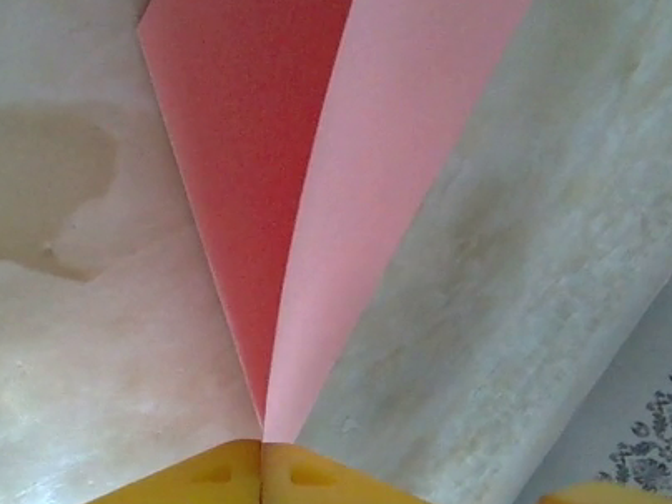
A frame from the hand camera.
sensor-to-spot at column 120, row 291 distance (cm) ... 11
the spot at column 521, row 276 distance from viewpoint (cm) ... 27
the spot at column 538, row 265 or the spot at column 88, row 118 farther away ... spot at column 538, row 265
